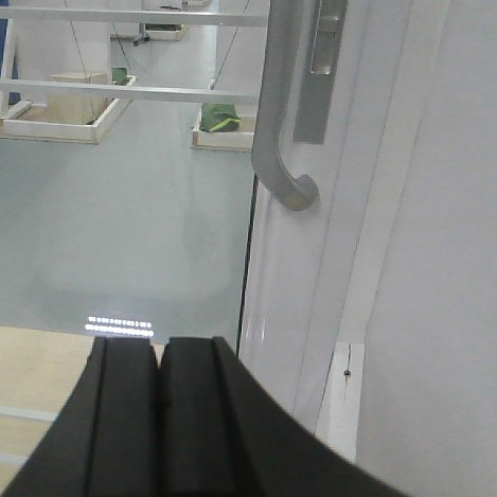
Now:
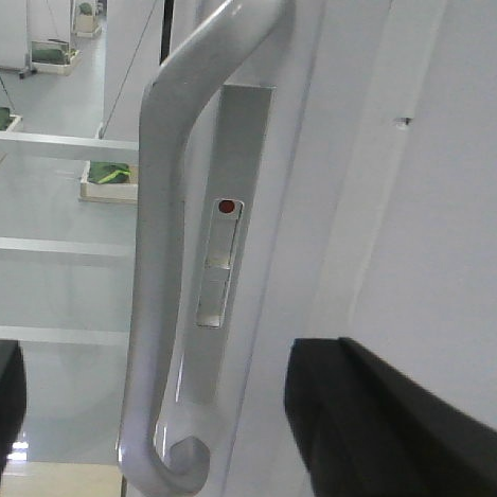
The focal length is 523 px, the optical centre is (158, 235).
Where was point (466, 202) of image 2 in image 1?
out of view
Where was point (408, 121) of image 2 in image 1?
out of view
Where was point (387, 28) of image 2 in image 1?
out of view
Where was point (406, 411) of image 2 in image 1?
on the gripper
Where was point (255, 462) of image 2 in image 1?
[353, 201]
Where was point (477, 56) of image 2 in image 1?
out of view
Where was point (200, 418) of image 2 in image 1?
[311, 154]
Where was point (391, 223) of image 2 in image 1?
out of view
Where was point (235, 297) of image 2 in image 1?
[341, 48]
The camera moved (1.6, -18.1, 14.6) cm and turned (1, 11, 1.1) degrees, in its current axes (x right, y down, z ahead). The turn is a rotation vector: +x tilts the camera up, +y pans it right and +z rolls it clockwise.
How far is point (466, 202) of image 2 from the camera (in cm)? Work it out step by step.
Same point in image 1: out of view, so can't triangulate
Depth by eye ≈ 29.3 cm
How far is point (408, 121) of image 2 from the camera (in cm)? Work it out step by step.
Same point in image 1: out of view, so can't triangulate
Depth by eye ≈ 28.1 cm
